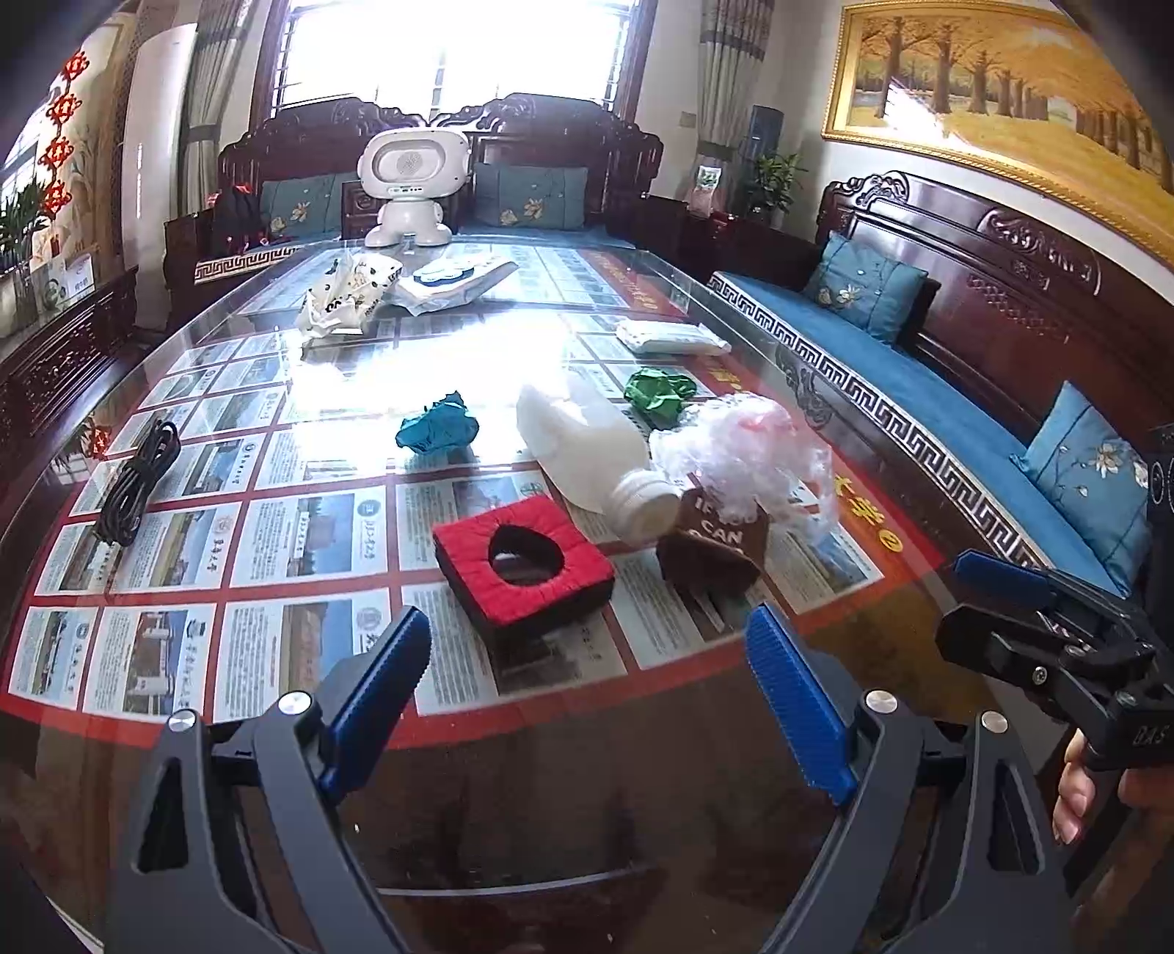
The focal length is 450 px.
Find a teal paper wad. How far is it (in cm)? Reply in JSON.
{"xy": [437, 434], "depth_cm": 28.3}
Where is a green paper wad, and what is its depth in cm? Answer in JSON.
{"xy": [661, 393], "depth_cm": 37.5}
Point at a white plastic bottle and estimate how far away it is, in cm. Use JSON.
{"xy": [588, 459], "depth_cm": 25.5}
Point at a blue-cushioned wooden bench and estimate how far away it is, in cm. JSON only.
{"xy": [918, 382], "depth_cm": 100.9}
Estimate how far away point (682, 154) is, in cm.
187.0
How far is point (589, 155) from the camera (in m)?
1.740
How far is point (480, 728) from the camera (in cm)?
16.9
